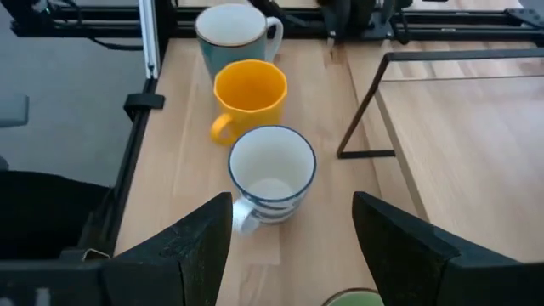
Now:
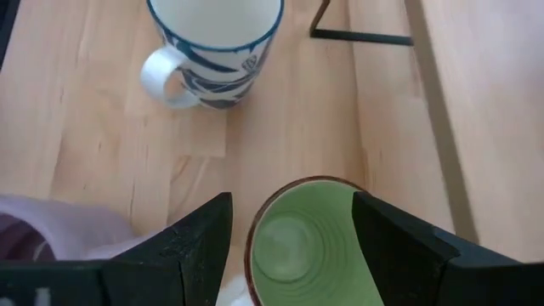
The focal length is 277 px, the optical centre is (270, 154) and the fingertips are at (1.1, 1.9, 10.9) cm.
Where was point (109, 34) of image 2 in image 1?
[192, 174]
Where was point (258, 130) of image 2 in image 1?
[305, 239]
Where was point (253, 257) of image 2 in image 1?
out of view
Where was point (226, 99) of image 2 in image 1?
[279, 221]
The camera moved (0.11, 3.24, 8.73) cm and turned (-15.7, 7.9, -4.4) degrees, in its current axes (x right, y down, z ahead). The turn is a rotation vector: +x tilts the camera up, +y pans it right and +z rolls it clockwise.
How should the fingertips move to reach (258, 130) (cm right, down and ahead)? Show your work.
Match in image 1: (305, 239)
Lens distortion: small
With the camera's turn undone = (305, 239) rotated by (15.7, -7.9, 4.4) degrees = (262, 161)
Parallax in y = 161 − 130 = 31 px
Pixels from centre = 161 − 154 = 7 px
Depth = (focal length × move down − pixels from centre × move ahead) / parallax = (277 × 3.24 − 7 × 8.73) / 31 = (897.48 − 61.11) / 31 = 836.37 / 31 = 27.0 cm
Right of the camera = (x − centre x) × depth / focal length = (258 − 270) × 27.0 / 277 = -1.2 cm
Down from the camera = (y − centre y) × depth / focal length = (130 − 154) × 27.0 / 277 = -2.3 cm
Offset = (right, down, depth) − fingertips = (-1.2, -2.3, 27.0) − (1.1, 1.9, 10.9) = (-2.3, -4.2, 16.1) cm
Between the fingers? no
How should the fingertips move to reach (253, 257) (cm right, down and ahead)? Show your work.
Match in image 1: out of view, so can't triangulate
Estimated depth ≈ 13.7 cm
Right of the camera = (x − centre x) × depth / focal length = (253 − 270) × 13.7 / 277 = -0.8 cm
Down from the camera = (y − centre y) × depth / focal length = (257 − 154) × 13.7 / 277 = 5.1 cm
Offset = (right, down, depth) − fingertips = (-0.8, 5.1, 13.7) − (1.1, 1.9, 10.9) = (-1.9, 3.2, 2.8) cm
Between the fingers? no
